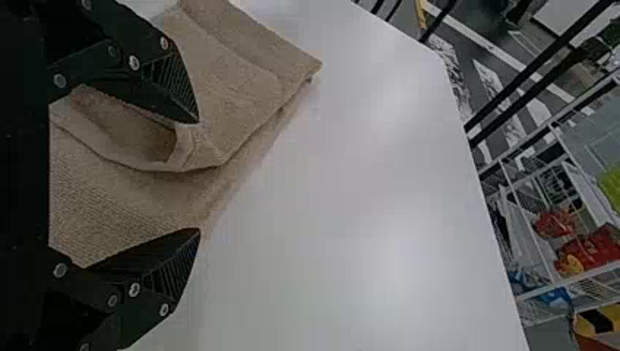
Input: The surface at (475, 31) nearer to the lens than the surface at (221, 88)?
Output: no
Input: Kindly provide the distance between the surface at (275, 100) and the towel at (242, 66). (Unit: millimetres) Number only.
Output: 59
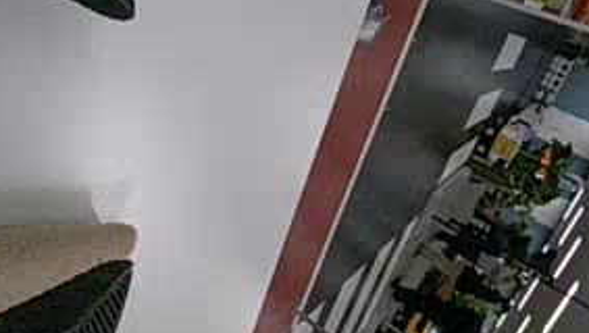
Input: The surface at (336, 300) nearer to the lens than the towel at (32, 261)?
Output: no
Input: Kindly provide the distance between the surface at (171, 217) and the towel at (32, 261). (Unit: millimetres) Number only.
Output: 138
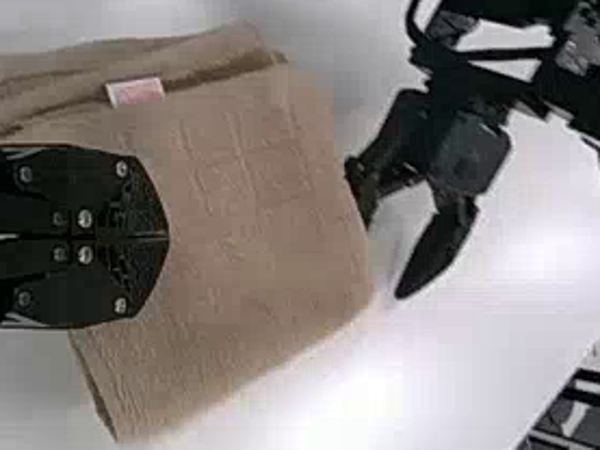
Input: The surface at (505, 37) nearer to the lens than the surface at (245, 213)?
Output: no
Input: Kindly provide the distance between the surface at (217, 113) and the towel at (261, 213). (Unit: millimetres) Number only.
Output: 58
